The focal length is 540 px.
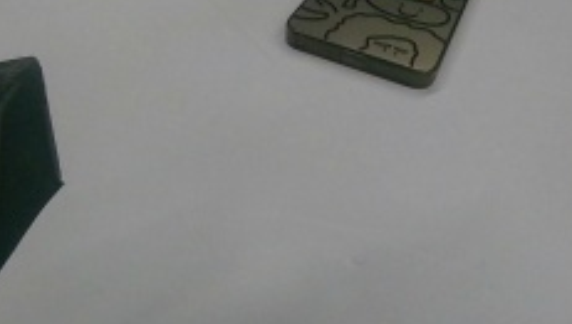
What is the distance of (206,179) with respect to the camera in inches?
8.22

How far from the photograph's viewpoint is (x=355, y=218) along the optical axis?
0.200 metres

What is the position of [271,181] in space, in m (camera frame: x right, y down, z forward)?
(-0.006, 0.007, 0.210)

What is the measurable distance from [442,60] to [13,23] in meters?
0.215

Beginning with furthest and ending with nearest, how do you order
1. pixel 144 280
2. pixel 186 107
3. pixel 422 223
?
pixel 186 107 → pixel 422 223 → pixel 144 280

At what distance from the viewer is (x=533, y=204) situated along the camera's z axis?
210 mm

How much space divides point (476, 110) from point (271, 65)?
0.323 ft

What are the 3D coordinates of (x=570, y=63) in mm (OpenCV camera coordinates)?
(149, -52, 273)

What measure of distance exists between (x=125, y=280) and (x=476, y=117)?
0.163 m

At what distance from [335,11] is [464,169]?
109 mm

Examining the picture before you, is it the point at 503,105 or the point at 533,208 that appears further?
the point at 503,105

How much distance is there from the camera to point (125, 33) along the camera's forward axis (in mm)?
267

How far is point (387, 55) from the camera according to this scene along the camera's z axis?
25.3cm

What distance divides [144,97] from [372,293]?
0.421ft

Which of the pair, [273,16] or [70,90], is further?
[273,16]

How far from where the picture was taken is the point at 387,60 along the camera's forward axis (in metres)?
0.250

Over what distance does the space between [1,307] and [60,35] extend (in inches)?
5.66

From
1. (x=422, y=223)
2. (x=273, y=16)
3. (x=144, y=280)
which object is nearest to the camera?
(x=144, y=280)

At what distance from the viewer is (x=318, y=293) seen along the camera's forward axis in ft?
0.591

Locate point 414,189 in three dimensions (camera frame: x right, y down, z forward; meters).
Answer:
(0.051, 0.010, 0.211)

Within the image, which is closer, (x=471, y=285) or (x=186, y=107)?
(x=471, y=285)

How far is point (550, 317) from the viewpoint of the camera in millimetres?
179

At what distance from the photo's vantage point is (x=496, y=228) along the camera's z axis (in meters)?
0.201
